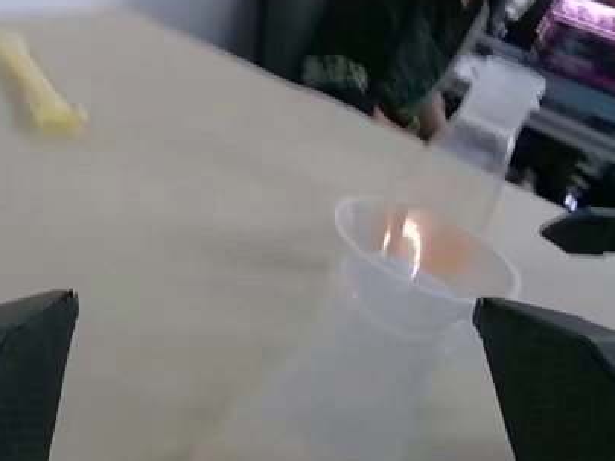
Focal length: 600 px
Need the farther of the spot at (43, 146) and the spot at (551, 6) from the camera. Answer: spot at (551, 6)
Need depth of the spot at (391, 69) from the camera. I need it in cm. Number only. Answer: 103.1
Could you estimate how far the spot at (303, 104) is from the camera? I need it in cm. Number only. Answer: 80.5
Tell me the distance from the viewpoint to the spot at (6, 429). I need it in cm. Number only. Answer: 6.6
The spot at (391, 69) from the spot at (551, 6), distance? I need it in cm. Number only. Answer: 53.6
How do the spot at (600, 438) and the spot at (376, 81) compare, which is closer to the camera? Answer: spot at (600, 438)
